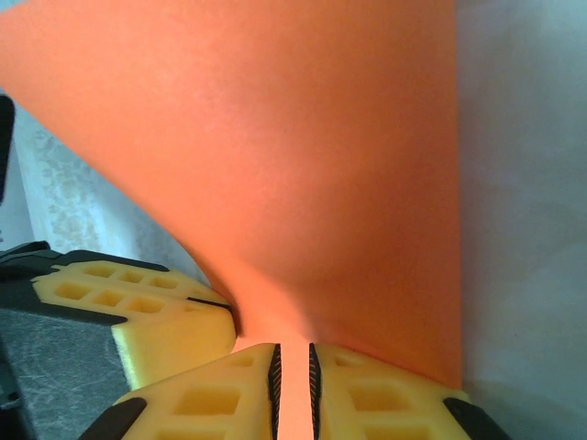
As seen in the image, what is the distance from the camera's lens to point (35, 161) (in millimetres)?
402

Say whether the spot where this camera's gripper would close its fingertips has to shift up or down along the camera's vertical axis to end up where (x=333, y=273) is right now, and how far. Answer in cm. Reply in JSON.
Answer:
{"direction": "up", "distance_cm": 2.4}

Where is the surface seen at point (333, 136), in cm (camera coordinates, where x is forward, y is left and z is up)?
(7.2, -0.8, 1.8)

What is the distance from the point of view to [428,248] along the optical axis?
67 mm

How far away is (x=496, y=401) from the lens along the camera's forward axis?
6.6cm

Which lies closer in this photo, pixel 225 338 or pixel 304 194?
pixel 304 194

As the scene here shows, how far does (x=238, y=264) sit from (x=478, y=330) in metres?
0.07

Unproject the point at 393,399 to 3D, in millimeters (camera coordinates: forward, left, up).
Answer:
(70, -19, -34)

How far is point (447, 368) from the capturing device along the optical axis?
0.232 feet

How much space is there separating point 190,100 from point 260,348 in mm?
68

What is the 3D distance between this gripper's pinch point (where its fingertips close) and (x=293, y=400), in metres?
0.03

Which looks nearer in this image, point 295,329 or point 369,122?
point 369,122

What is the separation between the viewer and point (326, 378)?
0.232 ft

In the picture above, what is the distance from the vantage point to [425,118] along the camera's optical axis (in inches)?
2.42

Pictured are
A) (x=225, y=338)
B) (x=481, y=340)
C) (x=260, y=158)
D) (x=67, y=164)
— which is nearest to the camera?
(x=481, y=340)

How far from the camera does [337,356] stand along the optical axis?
0.08 metres

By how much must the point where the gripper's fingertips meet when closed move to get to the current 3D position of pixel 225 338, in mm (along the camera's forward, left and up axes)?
(33, 25, -5)

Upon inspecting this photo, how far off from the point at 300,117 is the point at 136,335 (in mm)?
76

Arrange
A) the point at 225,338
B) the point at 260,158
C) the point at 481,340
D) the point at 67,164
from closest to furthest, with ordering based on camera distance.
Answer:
the point at 481,340 → the point at 260,158 → the point at 225,338 → the point at 67,164

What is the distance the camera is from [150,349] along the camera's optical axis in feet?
0.35

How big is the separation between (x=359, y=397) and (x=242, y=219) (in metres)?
0.05

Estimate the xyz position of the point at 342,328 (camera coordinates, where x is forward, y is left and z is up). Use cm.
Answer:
(8.7, -1.2, -2.5)

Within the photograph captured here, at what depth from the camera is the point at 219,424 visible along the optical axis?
0.187 feet

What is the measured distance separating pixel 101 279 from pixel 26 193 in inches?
20.16

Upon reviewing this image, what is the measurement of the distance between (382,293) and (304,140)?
37 millimetres

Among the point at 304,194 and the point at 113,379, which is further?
the point at 113,379

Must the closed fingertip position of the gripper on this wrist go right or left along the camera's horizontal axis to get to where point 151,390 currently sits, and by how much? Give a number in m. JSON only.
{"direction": "left", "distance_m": 0.027}
